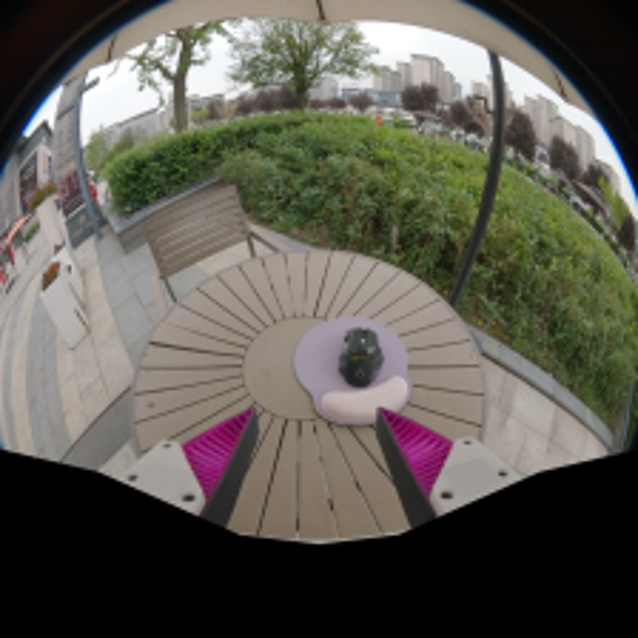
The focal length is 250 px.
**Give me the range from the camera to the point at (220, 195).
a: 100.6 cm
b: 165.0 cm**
a: 100.6 cm

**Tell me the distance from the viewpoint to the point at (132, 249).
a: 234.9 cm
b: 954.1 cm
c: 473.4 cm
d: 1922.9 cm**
a: 234.9 cm

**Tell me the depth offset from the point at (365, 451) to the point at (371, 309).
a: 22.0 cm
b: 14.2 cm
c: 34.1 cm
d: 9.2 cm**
a: 22.0 cm

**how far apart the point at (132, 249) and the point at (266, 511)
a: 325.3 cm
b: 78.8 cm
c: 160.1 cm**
a: 325.3 cm

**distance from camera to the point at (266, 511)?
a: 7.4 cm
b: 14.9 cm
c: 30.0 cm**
c: 30.0 cm

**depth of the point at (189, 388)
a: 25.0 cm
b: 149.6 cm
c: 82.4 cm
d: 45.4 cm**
d: 45.4 cm

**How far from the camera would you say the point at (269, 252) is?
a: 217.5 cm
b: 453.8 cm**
a: 217.5 cm

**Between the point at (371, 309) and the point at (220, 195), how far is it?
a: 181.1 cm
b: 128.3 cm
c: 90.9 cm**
c: 90.9 cm

